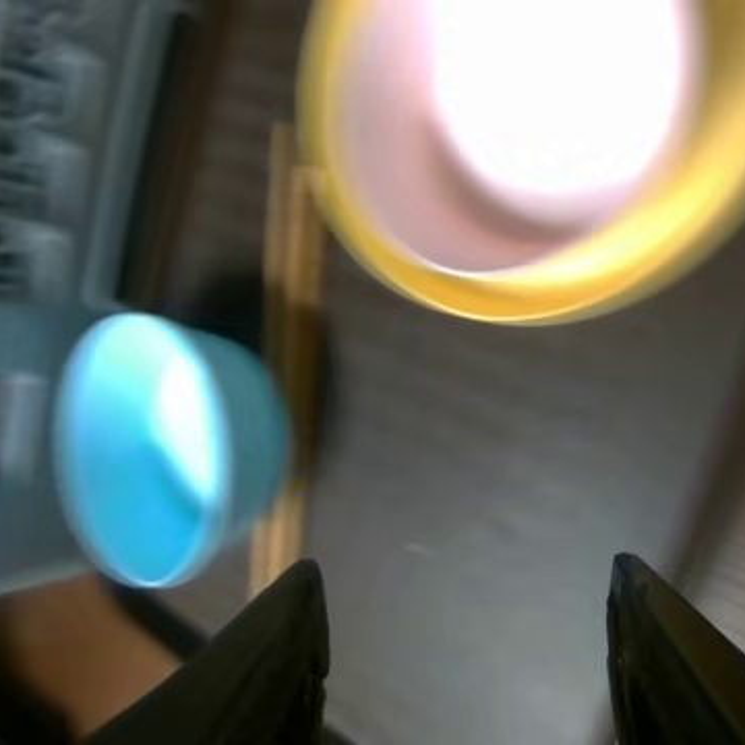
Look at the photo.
Query: teleop check: sideways distance from claw to the blue bowl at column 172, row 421?
[1] 14.8 cm left [2] 14.8 cm right
Result: [1]
Query: Along the approach vector, what's the offset from the TCP to the blue bowl?
[1] 23.4 cm [2] 35.4 cm [3] 81.1 cm [4] 53.6 cm
Result: [1]
